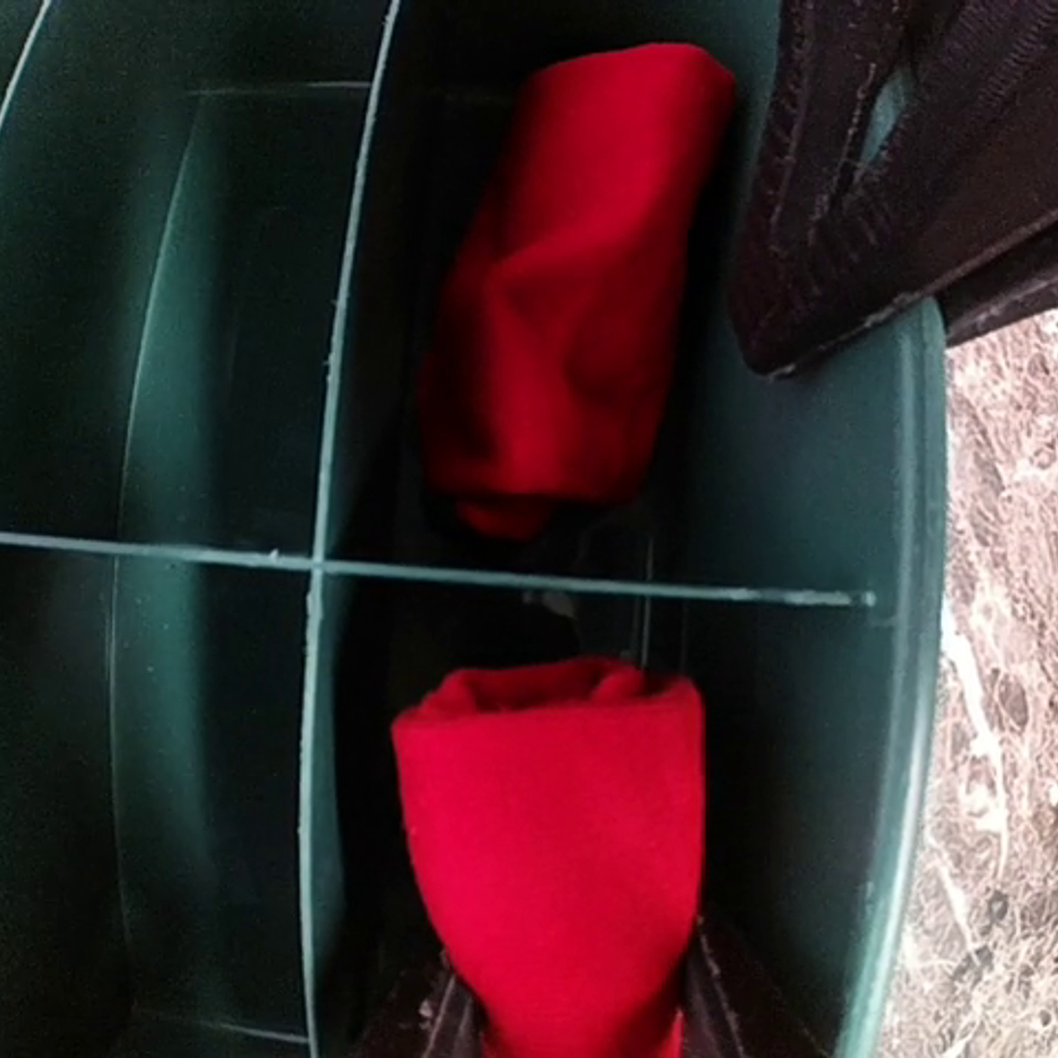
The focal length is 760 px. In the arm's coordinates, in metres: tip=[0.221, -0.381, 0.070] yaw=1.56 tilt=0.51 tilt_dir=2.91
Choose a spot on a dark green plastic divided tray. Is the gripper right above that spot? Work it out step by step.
Dark green plastic divided tray: pixel (825, 662)
Spot straight below the gripper: (580, 926)
Offset right in the image ≈ 0.028 m
Offset up in the image ≈ 0.036 m
Image right, in the arm's axes = (cos(yaw), sin(yaw)) = (cos(1.56), sin(1.56)) = (0.011, 1.000)
Image up, in the arm's axes = (-sin(yaw), cos(yaw)) = (-1.000, 0.011)
Move = offset right × image right + offset up × image up = 0.028 × (0.011, 1.000) + 0.036 × (-1.000, 0.011) = (-0.036, 0.028) m
Target = tip + move = (0.221, -0.381) + (-0.036, 0.028) = (0.185, -0.353) m
Distance to move = √((-0.036)² + 0.028²) = 0.046 m
Lined up (within 0.02 m)? 0.046 ≥ 0.02, so no
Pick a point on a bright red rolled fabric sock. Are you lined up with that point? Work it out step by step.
Bright red rolled fabric sock: pixel (552, 847)
Spot straight below the gripper: (580, 926)
Offset right in the image ≈ -0.005 m
Offset up in the image ≈ 0.020 m
Image right, in the arm's axes = (cos(yaw), sin(yaw)) = (cos(1.56), sin(1.56)) = (0.011, 1.000)
Image up, in the arm's axes = (-sin(yaw), cos(yaw)) = (-1.000, 0.011)
Move = offset right × image right + offset up × image up = -0.005 × (0.011, 1.000) + 0.020 × (-1.000, 0.011) = (-0.020, -0.005) m
Target = tip + move = (0.221, -0.381) + (-0.020, -0.005) = (0.201, -0.386) m
Distance to move = √((-0.020)² + (-0.005)²) = 0.021 m
Lined up (within 0.02 m)? 0.021 ≥ 0.02, so no
